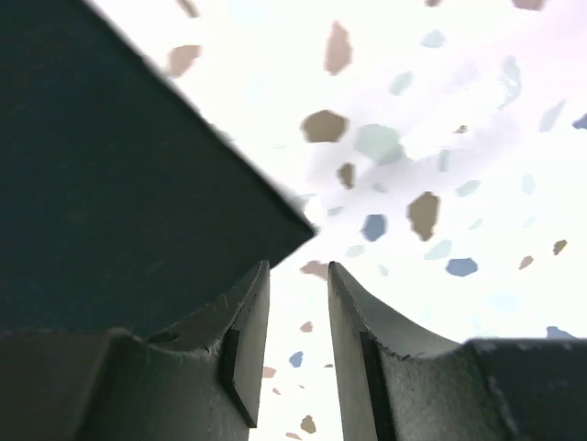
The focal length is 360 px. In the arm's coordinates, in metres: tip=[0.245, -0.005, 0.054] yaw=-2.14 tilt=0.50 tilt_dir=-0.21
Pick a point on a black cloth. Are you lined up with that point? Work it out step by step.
Black cloth: pixel (133, 218)
Going straight down, the gripper lands at: (315, 224)
Offset right in the picture: about -0.107 m
Offset up in the picture: about -0.003 m
Picture right, in the arm's axes = (cos(yaw), sin(yaw)) = (cos(-2.14), sin(-2.14)) = (-0.539, -0.842)
Picture up, in the arm's axes = (-sin(yaw), cos(yaw)) = (0.842, -0.539)
Move = offset right * picture right + offset up * picture up = -0.107 * (-0.539, -0.842) + (-0.003) * (0.842, -0.539) = (0.055, 0.092) m
Target = tip + move = (0.245, -0.005) + (0.055, 0.092) = (0.300, 0.087) m
Distance to move = sqrt(0.055^2 + 0.092^2) = 0.107 m
Lined up (within 0.02 m)? 0.107 >= 0.02, so no
